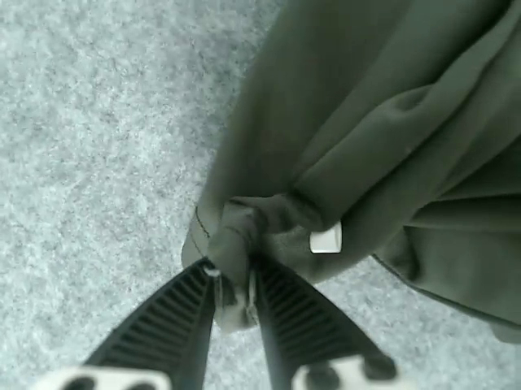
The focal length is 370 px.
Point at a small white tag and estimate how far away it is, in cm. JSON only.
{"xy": [326, 240], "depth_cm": 13.6}
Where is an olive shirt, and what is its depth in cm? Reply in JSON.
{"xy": [358, 146], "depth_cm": 12.8}
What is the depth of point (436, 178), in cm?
12.2
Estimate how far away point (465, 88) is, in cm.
11.7
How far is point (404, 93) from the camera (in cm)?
12.6
